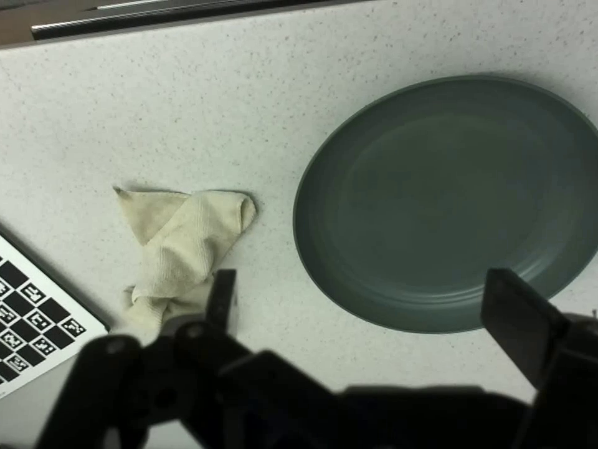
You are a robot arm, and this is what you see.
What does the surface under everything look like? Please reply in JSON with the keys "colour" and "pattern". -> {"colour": "white", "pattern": "speckled"}
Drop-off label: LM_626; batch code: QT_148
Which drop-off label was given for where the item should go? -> LM_626
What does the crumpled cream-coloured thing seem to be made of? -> Soft fabric
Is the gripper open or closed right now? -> The gripper is open.
How far from the camera would you say the towel seen at (183,250) is? -> 16.7 inches
